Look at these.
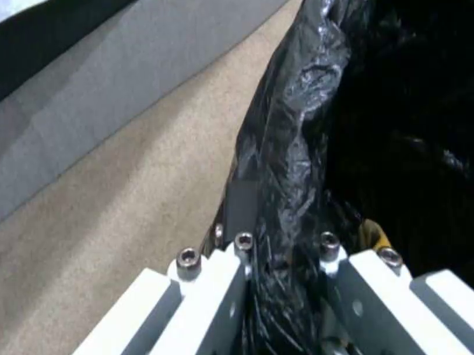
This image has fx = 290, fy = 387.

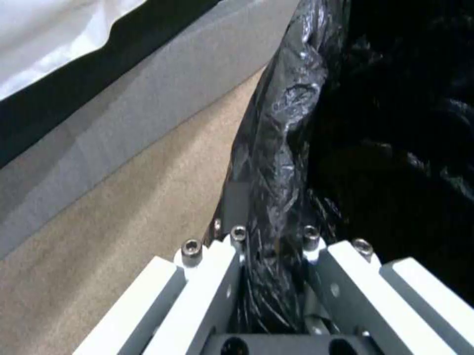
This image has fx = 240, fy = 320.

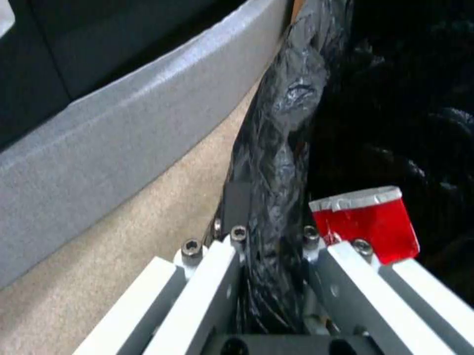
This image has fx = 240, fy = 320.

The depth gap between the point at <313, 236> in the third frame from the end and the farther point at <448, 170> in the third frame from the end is 12 cm.
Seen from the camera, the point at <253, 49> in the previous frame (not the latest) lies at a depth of 69 cm.
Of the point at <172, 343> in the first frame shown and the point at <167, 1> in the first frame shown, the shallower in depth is the point at <172, 343> in the first frame shown.
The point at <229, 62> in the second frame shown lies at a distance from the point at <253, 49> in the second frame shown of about 10 cm.
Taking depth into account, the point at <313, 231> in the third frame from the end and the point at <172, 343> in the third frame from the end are 5 cm apart.
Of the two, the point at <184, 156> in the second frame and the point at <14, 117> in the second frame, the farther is the point at <184, 156> in the second frame.
